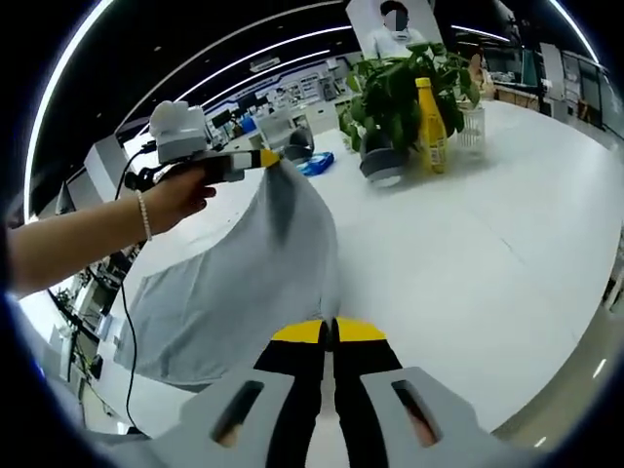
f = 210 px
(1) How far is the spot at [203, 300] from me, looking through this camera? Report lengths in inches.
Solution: The depth is 12.8 inches.
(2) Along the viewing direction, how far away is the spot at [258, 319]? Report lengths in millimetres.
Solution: Estimated at 262 millimetres.
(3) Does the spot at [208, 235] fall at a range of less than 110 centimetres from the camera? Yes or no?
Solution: yes
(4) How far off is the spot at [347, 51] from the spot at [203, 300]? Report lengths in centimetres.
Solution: 687.8 centimetres
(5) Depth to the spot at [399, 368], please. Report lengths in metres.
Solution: It's 0.062 metres away.
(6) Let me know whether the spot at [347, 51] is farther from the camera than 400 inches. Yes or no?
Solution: no
